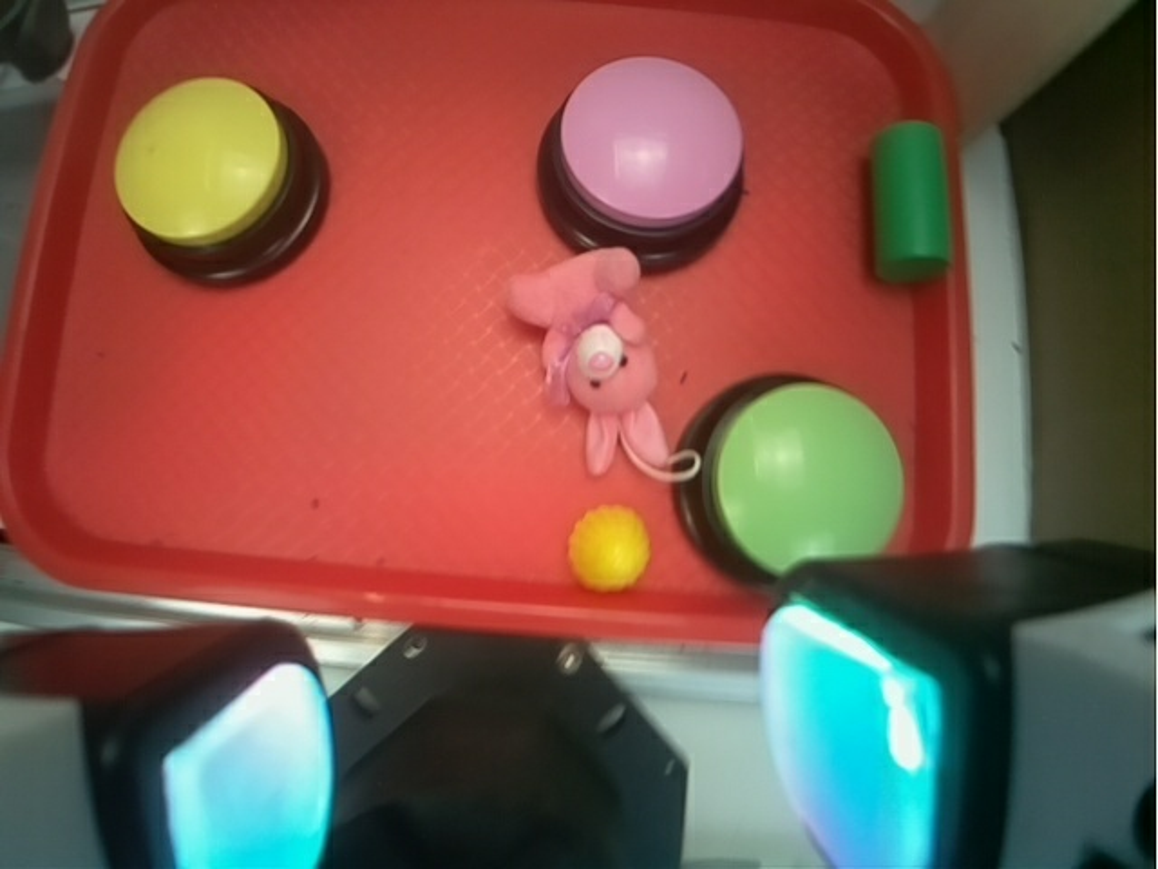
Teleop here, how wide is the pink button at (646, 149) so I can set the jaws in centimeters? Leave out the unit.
8.0
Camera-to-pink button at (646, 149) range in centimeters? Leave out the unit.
25.4
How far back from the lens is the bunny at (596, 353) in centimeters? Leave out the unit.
25.2
